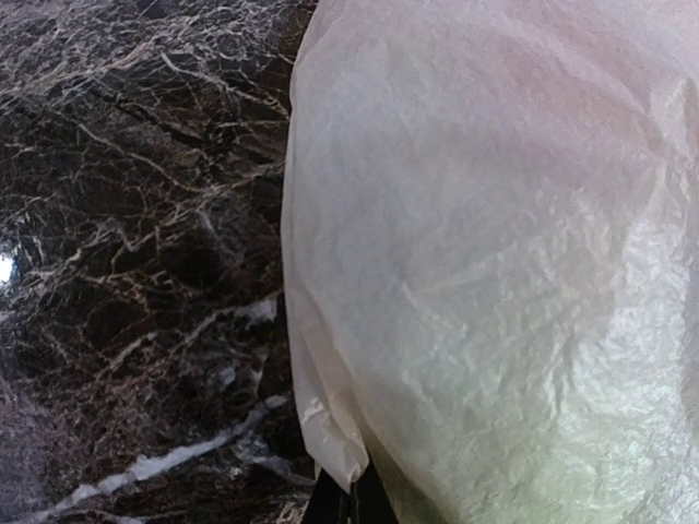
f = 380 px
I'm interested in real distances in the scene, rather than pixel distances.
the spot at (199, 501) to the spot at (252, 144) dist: 9.8 cm
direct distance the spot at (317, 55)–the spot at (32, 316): 10.8 cm
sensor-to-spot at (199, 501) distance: 8.3 cm
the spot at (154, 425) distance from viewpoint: 7.8 cm
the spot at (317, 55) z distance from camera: 10.5 cm
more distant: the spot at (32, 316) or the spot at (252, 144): the spot at (252, 144)
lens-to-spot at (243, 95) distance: 9.2 cm
